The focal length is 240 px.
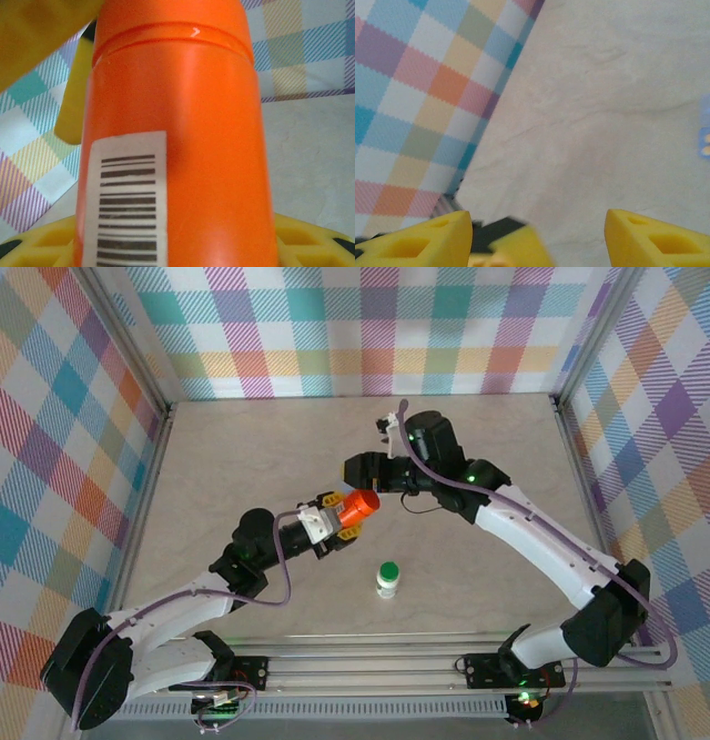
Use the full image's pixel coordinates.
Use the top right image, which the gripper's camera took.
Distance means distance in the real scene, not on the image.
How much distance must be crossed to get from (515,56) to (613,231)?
73.0cm

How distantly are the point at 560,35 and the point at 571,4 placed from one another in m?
0.09

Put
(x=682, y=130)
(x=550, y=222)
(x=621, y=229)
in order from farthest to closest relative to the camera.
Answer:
(x=550, y=222) > (x=682, y=130) > (x=621, y=229)

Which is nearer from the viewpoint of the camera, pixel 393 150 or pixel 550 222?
pixel 550 222

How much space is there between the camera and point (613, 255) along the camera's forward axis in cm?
8.5

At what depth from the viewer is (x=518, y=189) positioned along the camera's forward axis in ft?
1.68

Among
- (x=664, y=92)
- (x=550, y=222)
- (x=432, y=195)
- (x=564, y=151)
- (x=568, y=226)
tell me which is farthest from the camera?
(x=432, y=195)

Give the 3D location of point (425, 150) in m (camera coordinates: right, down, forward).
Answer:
(-0.297, 0.045, 0.657)

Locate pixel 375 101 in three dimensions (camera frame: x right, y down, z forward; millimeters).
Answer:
(-366, -74, 550)

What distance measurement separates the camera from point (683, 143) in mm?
327

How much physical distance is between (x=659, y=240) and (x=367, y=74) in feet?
2.07

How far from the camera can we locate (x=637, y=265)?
0.07m

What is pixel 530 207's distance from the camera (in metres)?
0.47

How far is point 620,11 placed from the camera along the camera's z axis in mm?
476

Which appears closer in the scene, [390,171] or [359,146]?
[359,146]

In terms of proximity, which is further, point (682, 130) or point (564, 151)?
point (564, 151)

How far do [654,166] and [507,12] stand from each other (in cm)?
58.7

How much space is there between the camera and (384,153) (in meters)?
0.59

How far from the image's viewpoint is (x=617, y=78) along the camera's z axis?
17.02 inches

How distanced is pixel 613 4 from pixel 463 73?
0.41 m

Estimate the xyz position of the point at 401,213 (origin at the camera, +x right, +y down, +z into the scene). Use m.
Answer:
(-0.368, 0.223, 0.664)

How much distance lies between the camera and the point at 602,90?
447mm

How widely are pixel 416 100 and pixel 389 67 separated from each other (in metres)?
0.10
